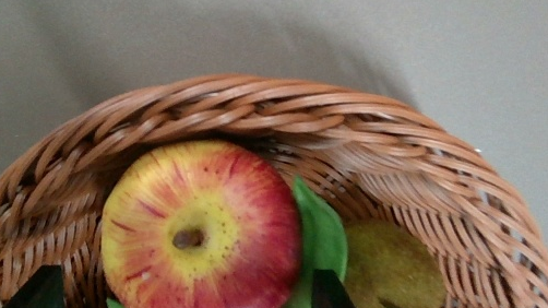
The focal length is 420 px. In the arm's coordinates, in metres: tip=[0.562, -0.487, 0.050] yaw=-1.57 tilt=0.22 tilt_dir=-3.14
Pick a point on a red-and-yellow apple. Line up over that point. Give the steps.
Red-and-yellow apple: pixel (202, 239)
Going straight down, the gripper lands at: (188, 293)
Offset right in the picture ≈ 0.007 m
Offset up in the picture ≈ 0.035 m
Picture right, in the arm's axes = (cos(yaw), sin(yaw)) = (cos(-1.57), sin(-1.57)) = (0.001, -1.000)
Picture up, in the arm's axes = (-sin(yaw), cos(yaw)) = (1.000, 0.001)
Move = offset right × picture right + offset up × picture up = 0.007 × (0.001, -1.000) + 0.035 × (1.000, 0.001) = (0.035, -0.007) m
Goal = tip + move = (0.562, -0.487) + (0.035, -0.007) = (0.597, -0.494) m
Distance to move = √(0.035² + (-0.007)²) = 0.036 m
Lined up before moving (within 0.02 m)? 0.036 ≥ 0.02, so no
